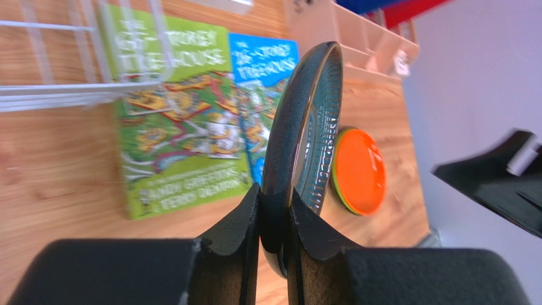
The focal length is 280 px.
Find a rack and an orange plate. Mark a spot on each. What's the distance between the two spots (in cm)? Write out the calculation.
Rack: at (320, 22), depth ≈ 40.2 cm
Orange plate: at (360, 174), depth ≈ 49.4 cm
Difference across the image ≈ 24.5 cm
Depth difference = 49.4 − 40.2 = 9.2 cm
Total distance = √(difference across the image² + depth difference²) = √(24.5² + 9.2²) = 26.2 cm
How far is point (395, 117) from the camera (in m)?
0.679
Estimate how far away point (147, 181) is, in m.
0.248
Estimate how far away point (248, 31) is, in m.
0.389
